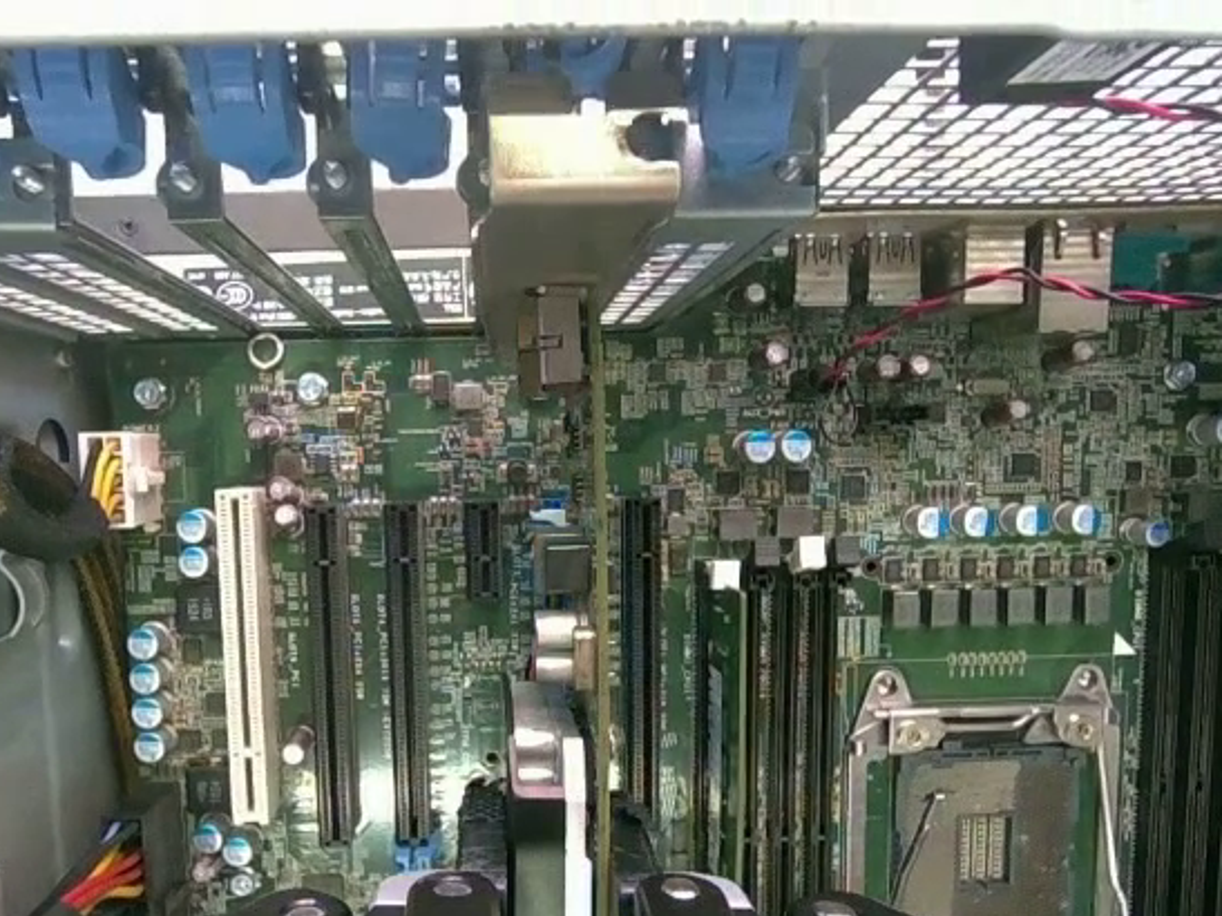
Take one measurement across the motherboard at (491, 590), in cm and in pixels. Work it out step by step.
Real size ≈ 27.5 cm
Edge pixels: (128, 559), (1145, 647)
Size in pixels = √((1145 - 128)² + (647 - 559)²) = 1021 px
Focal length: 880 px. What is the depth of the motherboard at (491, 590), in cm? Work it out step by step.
Distance from the camera = focal length × real size / size in pixels = 880 × 27.5 / 1021 = 23.7 cm
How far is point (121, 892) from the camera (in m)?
0.206
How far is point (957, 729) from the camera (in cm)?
23.7
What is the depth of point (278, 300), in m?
0.181
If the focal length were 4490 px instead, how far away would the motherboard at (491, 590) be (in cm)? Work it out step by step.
Distance from the camera = focal length × real size / size in pixels = 4490 × 27.5 / 1021 = 120.9 cm
